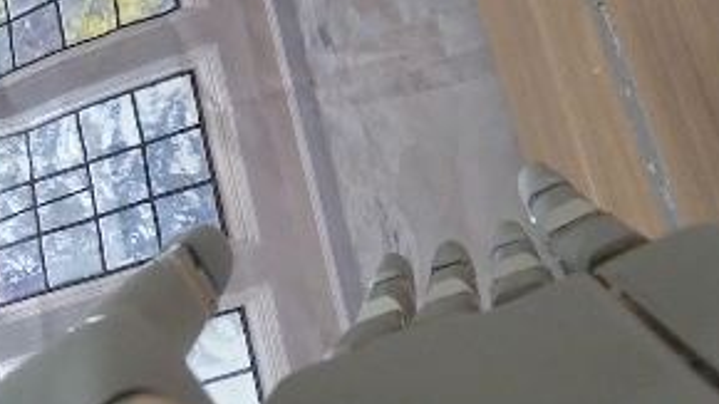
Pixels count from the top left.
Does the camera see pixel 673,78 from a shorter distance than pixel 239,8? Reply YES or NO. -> YES
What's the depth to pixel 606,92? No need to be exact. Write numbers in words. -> thirty-one centimetres
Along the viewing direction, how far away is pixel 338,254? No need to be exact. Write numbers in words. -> fifty-four centimetres
